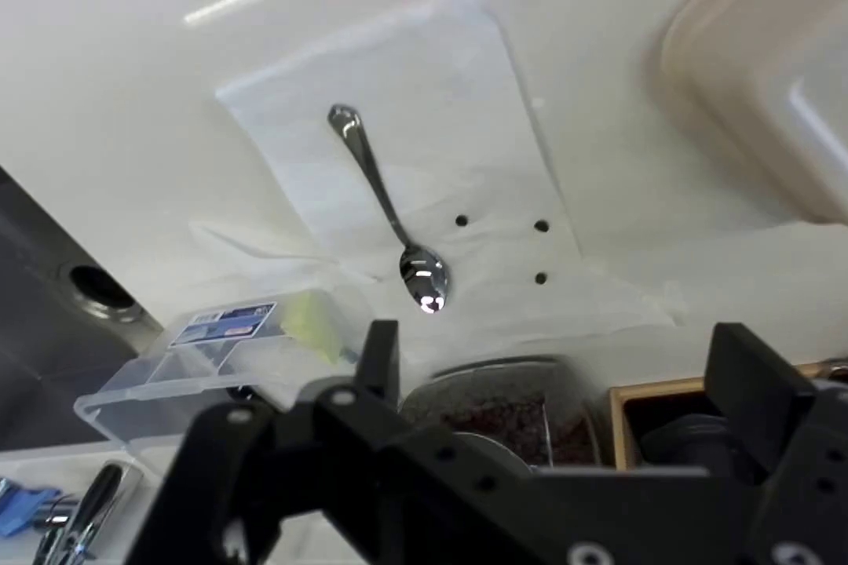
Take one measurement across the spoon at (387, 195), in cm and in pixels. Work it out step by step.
True span ~ 16.3 cm
Edges: (345, 105), (441, 308)
Span in pixels = sqrt((441 - 345)**2 + (308 - 105)**2) = 225 px
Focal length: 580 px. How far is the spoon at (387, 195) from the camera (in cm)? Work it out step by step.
Depth = focal length * true span / span in pixels = 580 * 16.3 / 225 = 42.0 cm
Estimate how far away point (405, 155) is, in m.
0.374
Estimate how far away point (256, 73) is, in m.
0.350
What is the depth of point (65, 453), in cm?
83.6
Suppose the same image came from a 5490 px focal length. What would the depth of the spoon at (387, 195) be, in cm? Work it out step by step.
Depth = focal length * true span / span in pixels = 5490 * 16.3 / 225 = 397.7 cm
